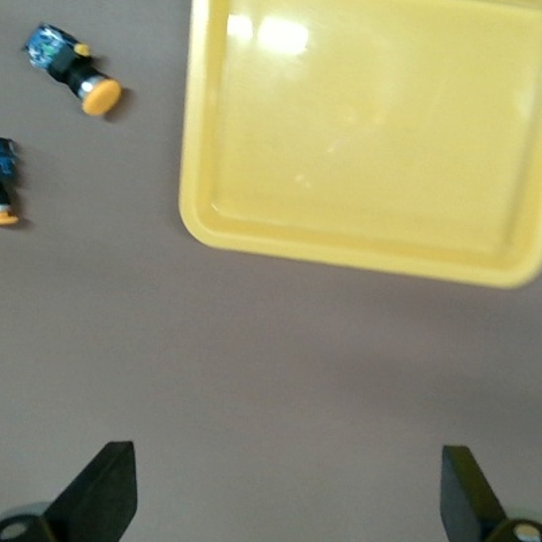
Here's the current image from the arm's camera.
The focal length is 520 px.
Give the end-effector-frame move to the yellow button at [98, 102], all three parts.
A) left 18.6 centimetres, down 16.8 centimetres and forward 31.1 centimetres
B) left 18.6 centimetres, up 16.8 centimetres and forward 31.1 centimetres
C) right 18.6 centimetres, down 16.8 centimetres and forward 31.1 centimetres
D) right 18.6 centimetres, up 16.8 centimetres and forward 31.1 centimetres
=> B
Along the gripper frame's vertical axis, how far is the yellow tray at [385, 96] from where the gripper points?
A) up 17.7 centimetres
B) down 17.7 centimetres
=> A
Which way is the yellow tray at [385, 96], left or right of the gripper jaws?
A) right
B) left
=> A
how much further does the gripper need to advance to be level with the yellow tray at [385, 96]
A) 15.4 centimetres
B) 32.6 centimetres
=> B
